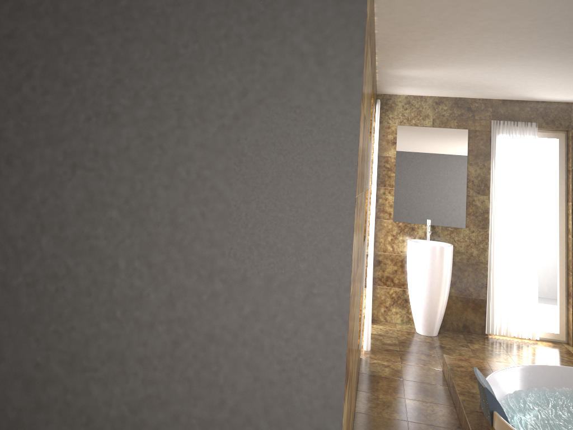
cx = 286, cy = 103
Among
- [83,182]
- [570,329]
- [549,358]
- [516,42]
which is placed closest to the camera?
[83,182]

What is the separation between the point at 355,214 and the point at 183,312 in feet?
2.46

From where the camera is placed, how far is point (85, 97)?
2050 millimetres

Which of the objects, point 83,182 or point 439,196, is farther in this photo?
point 439,196

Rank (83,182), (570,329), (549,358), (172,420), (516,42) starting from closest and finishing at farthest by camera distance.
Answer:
1. (172,420)
2. (83,182)
3. (516,42)
4. (549,358)
5. (570,329)

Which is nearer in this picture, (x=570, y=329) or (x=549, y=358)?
(x=549, y=358)

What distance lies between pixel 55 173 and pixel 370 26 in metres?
1.54

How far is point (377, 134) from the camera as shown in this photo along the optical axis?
4521 mm

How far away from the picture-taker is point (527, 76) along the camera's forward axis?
423cm

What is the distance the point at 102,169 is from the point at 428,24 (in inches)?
83.7

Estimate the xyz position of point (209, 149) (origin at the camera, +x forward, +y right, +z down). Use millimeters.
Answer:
(1911, -304, 180)

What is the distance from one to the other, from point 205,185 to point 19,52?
1055mm

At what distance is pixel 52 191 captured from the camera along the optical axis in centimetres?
201

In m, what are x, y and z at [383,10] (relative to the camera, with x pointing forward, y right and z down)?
(2.88, 0.58, -0.56)

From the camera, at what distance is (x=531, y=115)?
5.29 meters

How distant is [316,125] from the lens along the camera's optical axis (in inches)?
72.7

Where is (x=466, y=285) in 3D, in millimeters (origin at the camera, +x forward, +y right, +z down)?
(5146, 1914, 1931)

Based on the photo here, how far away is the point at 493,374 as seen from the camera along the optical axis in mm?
3423

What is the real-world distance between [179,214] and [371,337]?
140 inches

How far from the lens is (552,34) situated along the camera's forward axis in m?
3.08

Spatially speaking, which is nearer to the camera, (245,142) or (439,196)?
(245,142)

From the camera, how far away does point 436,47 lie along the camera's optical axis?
358 cm

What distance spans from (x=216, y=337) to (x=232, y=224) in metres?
0.41
